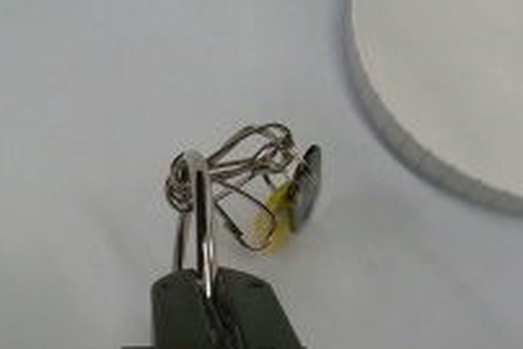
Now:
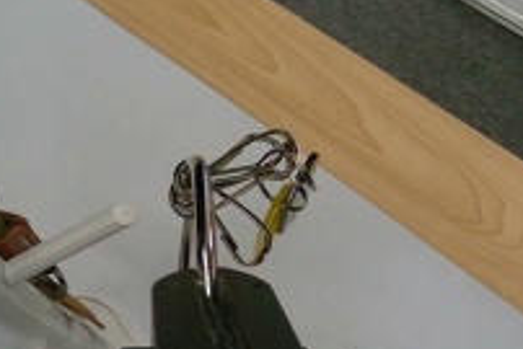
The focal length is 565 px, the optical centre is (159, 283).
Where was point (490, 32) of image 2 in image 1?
out of view
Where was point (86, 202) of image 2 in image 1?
out of view
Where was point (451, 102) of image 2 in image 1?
out of view
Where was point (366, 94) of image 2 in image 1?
out of view
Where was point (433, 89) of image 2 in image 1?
out of view
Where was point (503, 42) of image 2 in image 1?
out of view
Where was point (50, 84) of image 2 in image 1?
out of view
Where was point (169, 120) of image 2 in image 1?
out of view
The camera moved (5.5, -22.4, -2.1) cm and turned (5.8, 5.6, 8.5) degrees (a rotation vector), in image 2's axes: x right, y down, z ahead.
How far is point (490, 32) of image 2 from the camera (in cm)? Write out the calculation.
Match in image 1: out of view, so can't triangulate
Depth ≈ 103.6 cm
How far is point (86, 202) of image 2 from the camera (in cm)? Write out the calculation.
Match in image 1: out of view, so can't triangulate
Depth ≈ 33.1 cm
